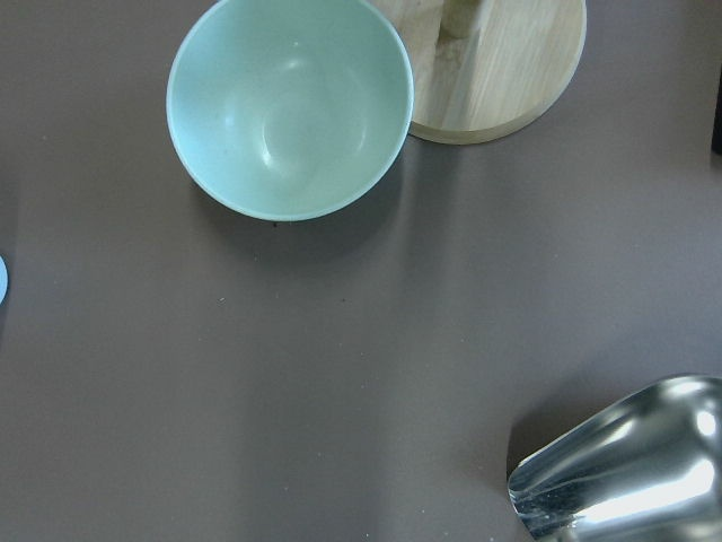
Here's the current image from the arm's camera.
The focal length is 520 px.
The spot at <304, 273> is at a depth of 33.3 centimeters.
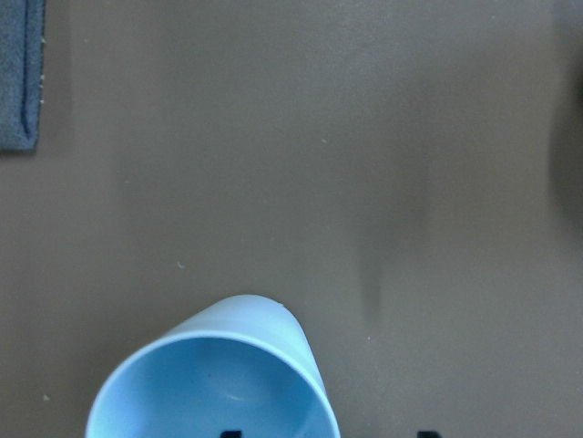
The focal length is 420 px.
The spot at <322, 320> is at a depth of 20.6 centimeters.
